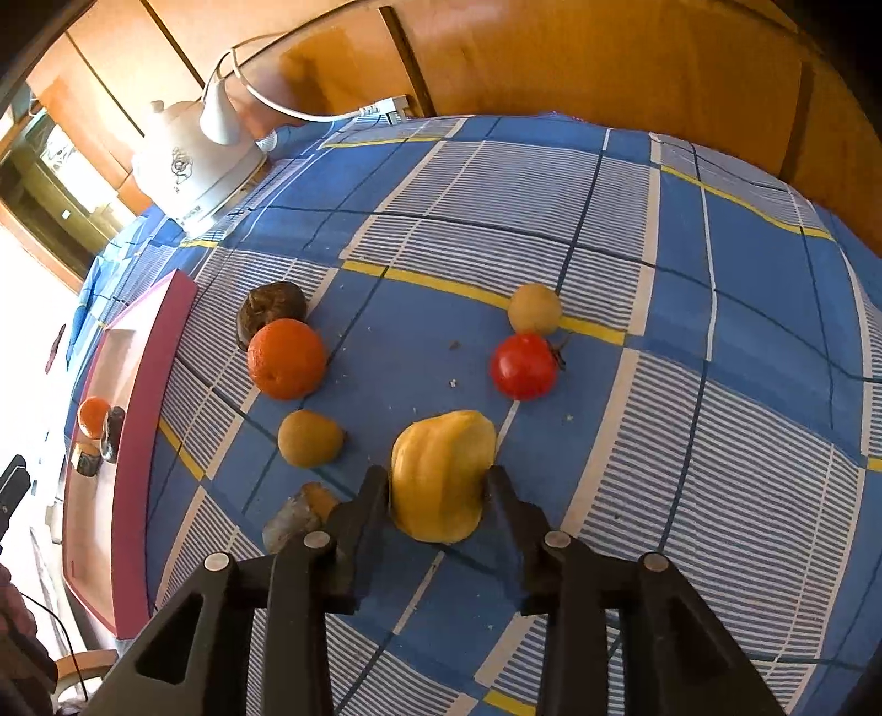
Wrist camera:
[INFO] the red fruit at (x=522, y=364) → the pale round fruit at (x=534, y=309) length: 0.03 m
